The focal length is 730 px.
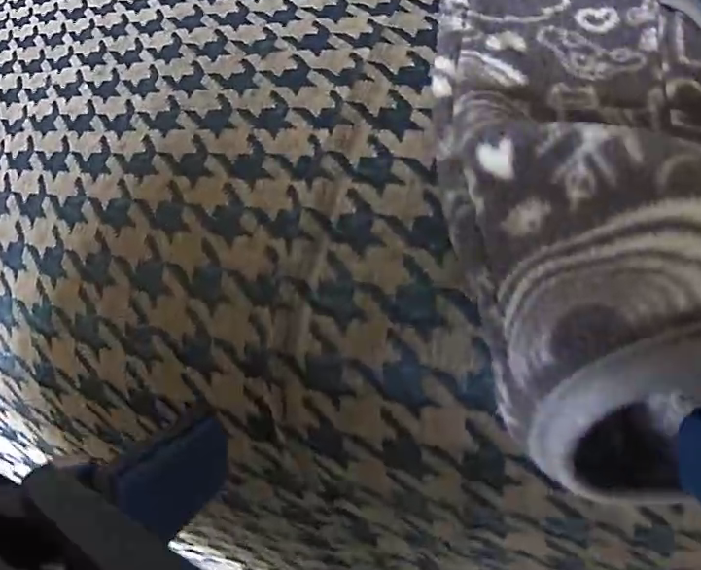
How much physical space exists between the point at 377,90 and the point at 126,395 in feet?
0.441

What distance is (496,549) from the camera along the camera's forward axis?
204 mm

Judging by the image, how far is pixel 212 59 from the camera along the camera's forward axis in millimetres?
287

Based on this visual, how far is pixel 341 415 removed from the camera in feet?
0.668

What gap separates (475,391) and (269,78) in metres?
0.147

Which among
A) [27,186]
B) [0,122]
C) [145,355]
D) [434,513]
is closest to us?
[434,513]

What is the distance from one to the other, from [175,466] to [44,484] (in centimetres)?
2.8

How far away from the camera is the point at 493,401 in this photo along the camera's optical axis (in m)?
0.184

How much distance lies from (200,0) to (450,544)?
261 millimetres

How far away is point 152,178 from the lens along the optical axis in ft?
0.835

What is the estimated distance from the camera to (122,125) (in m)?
0.280

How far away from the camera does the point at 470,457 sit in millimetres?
189

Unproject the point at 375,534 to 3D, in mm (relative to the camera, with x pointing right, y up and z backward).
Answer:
(6, -79, -220)

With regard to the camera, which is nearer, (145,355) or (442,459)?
(442,459)

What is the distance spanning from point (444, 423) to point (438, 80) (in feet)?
0.347

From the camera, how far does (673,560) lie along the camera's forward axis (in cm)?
18.1

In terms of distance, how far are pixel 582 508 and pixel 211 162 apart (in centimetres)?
16.4

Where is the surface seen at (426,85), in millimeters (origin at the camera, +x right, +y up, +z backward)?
(25, 67, -237)

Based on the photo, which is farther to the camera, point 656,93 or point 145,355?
point 145,355

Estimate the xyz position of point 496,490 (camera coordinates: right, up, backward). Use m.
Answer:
(0.039, -0.057, -0.190)

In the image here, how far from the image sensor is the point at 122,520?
0.085 m

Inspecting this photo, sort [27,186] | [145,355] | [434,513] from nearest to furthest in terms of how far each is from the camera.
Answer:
[434,513], [145,355], [27,186]

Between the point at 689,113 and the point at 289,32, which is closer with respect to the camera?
the point at 689,113
